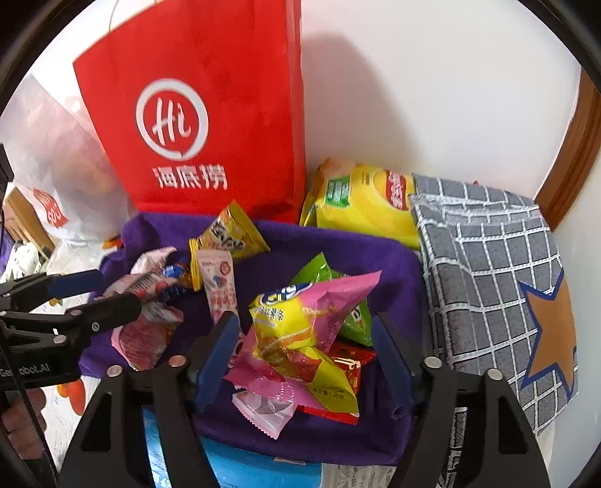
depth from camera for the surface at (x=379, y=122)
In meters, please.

0.253

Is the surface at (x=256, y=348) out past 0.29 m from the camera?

No

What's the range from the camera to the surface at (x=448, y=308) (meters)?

0.159

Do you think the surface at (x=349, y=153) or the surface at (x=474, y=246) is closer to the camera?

surface at (x=474, y=246)

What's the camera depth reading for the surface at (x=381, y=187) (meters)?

0.257

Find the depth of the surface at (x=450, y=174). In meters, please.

0.292

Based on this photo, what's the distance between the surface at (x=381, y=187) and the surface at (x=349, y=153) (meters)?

0.077

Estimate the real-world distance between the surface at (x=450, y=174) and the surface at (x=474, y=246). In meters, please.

0.138

